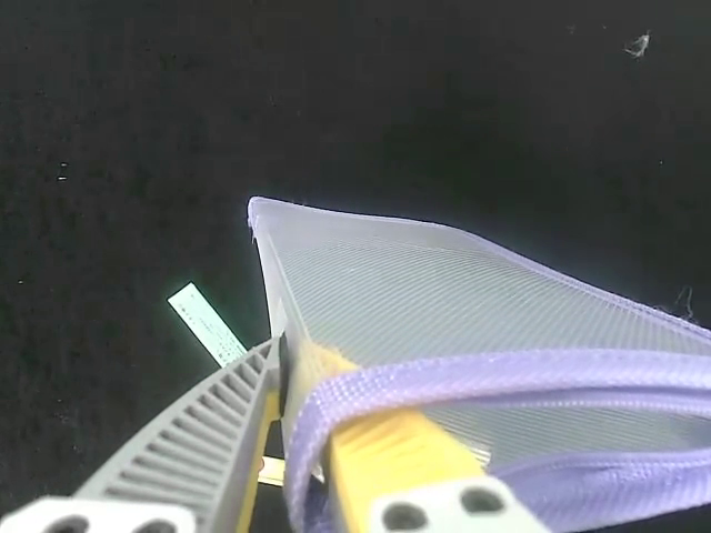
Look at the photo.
What's the range from the camera to the spot at (659, 218)? (Unit: centimeters) A rough figure will do. Format: JSON
Answer:
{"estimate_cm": 36}
what's the gap in depth from the spot at (104, 433) to the spot at (402, 103)
(Unit: centimeters) A rough figure will do. Format: JSON
Answer:
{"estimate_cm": 5}
From where the camera stands, is the spot at (110, 499) or the spot at (218, 70) closer? Format: JSON
Answer:
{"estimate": "spot at (110, 499)"}
